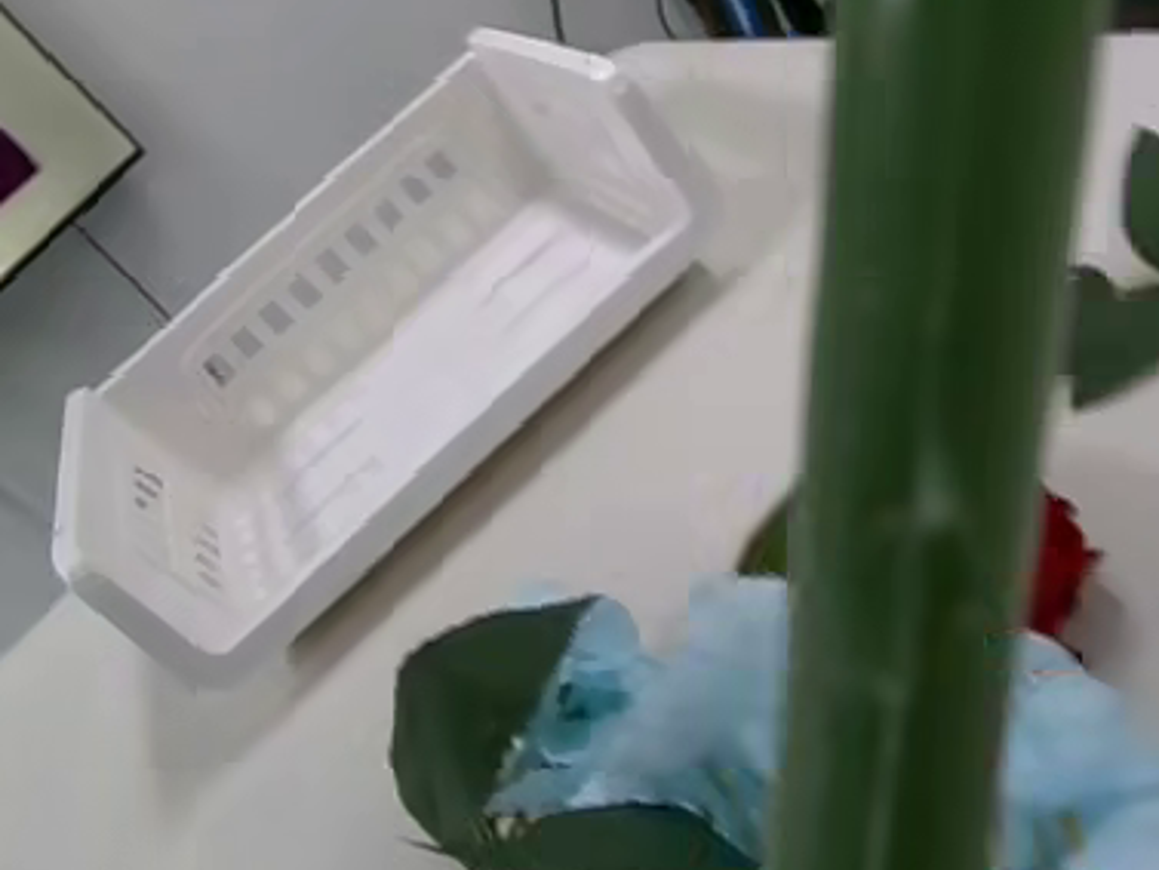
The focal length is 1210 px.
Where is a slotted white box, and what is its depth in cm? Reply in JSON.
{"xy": [468, 262], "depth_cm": 83.3}
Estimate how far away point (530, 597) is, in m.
0.544
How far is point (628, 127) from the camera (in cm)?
61.8
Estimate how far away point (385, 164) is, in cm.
79.9
